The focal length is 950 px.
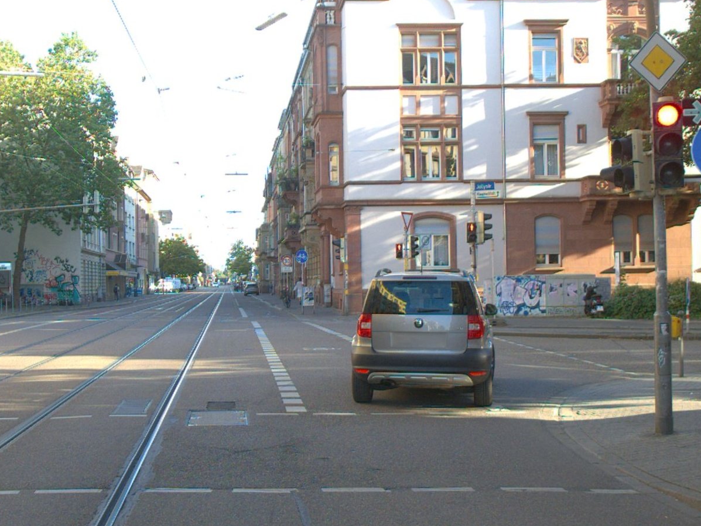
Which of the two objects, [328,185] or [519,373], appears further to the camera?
[328,185]

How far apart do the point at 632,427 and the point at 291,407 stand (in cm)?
397

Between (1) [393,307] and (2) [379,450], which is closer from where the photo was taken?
(2) [379,450]

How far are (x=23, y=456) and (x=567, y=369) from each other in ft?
36.7

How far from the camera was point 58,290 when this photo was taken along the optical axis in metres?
75.3

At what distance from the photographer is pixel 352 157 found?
4244 centimetres

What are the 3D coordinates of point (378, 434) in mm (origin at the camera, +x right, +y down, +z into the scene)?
(288, 1690, 9810)

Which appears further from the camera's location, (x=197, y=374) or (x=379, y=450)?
(x=197, y=374)

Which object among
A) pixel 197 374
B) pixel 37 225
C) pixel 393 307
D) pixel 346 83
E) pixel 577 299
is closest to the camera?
pixel 393 307

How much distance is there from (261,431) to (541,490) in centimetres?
339

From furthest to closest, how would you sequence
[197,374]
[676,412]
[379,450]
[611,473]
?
[197,374]
[676,412]
[379,450]
[611,473]

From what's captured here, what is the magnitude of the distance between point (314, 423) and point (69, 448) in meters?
2.95

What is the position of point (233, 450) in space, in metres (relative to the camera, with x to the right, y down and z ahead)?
(-1.08, 1.66, 8.69)

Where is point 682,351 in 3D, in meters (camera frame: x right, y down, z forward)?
(5.38, 1.37, 15.82)

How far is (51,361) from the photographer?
19297 mm

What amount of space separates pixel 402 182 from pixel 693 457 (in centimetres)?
3456

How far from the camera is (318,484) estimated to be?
734cm

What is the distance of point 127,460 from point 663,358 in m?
13.6

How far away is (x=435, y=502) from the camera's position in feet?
22.4

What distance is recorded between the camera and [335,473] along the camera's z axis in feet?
25.3

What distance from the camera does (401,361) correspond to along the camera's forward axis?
1147 cm

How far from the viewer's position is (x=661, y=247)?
144 feet

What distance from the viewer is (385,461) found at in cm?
837
